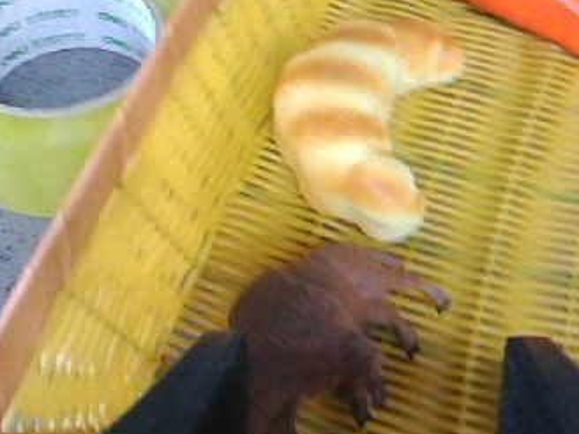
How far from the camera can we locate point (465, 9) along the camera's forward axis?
413mm

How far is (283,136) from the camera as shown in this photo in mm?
349

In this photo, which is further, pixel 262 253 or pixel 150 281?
pixel 262 253

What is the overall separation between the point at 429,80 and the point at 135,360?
0.571ft

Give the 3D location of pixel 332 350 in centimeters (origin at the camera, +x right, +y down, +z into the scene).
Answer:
(1.5, 4.5, 29.3)

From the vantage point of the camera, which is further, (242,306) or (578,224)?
(578,224)

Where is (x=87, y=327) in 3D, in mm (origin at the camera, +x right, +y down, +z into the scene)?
(-61, 34, 276)

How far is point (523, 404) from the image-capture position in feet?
0.334

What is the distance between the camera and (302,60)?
353mm

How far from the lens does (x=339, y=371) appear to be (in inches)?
11.59

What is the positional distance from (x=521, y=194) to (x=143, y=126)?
0.521 ft

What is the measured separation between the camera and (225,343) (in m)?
0.111

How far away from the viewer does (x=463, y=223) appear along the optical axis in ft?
1.144

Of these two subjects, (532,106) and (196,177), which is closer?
(196,177)

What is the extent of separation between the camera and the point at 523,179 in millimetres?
360

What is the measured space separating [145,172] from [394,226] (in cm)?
9.7

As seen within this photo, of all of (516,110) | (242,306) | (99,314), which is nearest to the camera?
(99,314)

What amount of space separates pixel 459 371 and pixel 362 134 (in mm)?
97

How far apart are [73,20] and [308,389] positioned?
20.4cm

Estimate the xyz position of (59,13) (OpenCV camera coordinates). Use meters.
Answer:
(-0.099, -0.089, 0.389)

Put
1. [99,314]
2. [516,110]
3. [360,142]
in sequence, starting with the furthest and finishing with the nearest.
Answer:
[516,110] > [360,142] > [99,314]

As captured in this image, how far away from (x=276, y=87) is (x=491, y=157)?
3.83 inches

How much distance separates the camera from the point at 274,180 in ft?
1.172
